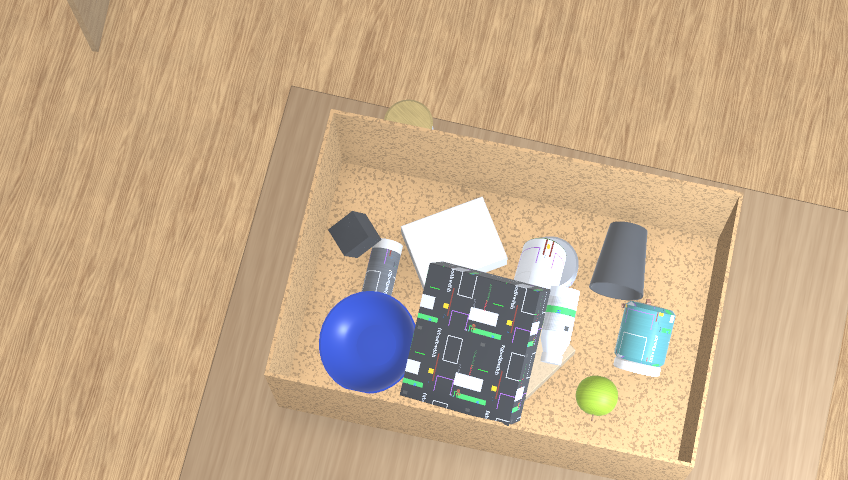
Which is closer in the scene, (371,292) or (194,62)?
(371,292)

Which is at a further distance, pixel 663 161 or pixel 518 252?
pixel 663 161

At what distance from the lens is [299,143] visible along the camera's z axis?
2.85 metres

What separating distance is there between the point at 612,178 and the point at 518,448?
411 mm

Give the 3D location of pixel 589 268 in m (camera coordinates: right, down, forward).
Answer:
(0.252, 0.043, 2.777)

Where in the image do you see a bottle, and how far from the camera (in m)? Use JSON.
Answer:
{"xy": [558, 323], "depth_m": 2.594}

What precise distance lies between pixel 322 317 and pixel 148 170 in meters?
1.18

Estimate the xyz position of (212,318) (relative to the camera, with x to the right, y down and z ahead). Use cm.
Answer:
(-43.3, 16.1, 373.9)

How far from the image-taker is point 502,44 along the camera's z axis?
390.2 cm

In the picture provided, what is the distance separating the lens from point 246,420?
2.72 m

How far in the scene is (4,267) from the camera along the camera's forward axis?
377.7 centimetres

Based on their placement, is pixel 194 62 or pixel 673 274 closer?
pixel 673 274

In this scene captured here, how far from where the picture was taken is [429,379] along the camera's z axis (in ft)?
8.27

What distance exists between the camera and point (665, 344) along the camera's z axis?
8.771 feet

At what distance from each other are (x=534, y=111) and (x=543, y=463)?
1313 millimetres

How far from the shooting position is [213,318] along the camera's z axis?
12.267ft

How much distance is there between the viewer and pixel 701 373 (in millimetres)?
2594

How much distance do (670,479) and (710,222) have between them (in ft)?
1.30

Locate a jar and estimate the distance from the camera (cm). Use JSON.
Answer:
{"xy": [643, 338], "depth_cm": 265.9}
